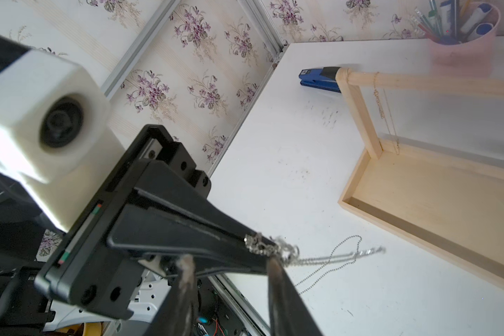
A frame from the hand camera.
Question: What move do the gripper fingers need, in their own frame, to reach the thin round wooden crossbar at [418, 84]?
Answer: right: 8.9 inches, up: 0.6 inches, forward: 8.6 inches

